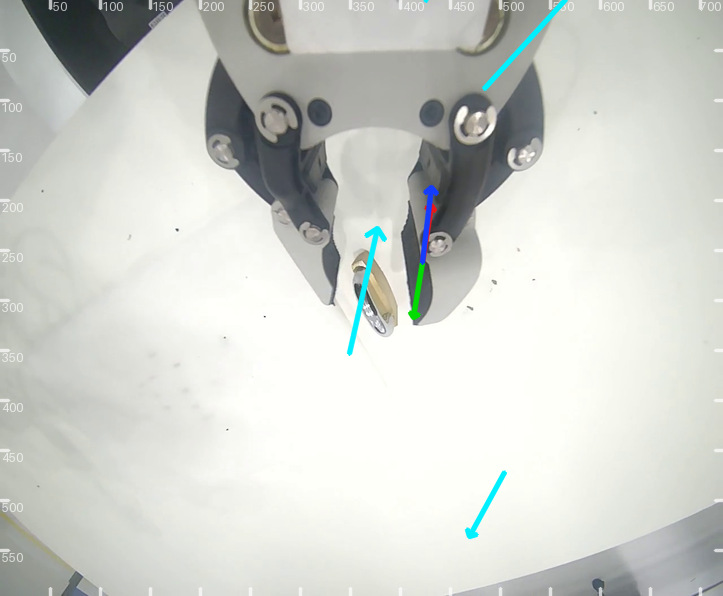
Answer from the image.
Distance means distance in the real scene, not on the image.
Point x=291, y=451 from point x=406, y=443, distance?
Approximately 4.1 inches.

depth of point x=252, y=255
Approximately 7.3 inches.

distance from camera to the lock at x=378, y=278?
Approximately 6.4 inches.

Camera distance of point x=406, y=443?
Approximately 9.1 inches.

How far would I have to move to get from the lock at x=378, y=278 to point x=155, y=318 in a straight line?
Approximately 7.1 inches.

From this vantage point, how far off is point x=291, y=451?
Approximately 9.5 inches.

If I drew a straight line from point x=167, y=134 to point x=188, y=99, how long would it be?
Approximately 1.0 inches.

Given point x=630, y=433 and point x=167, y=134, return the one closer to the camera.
Point x=167, y=134.

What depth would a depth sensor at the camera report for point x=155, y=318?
Approximately 8.1 inches.

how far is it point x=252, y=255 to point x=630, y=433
Approximately 13.4 inches.

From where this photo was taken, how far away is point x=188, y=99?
Approximately 6.2 inches.

